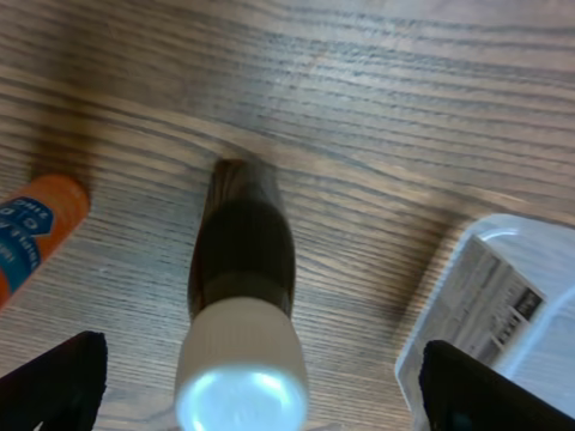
Query: Stitching this image onto the left end of a panorama, would the container at (537, 301) sit nearer the stitch line than the far edge?
Result: Yes
Query: If one arm comes in from the left edge of the photo and another from the right, which arm is nearer to the container at (537, 301), right or left?
Result: Right
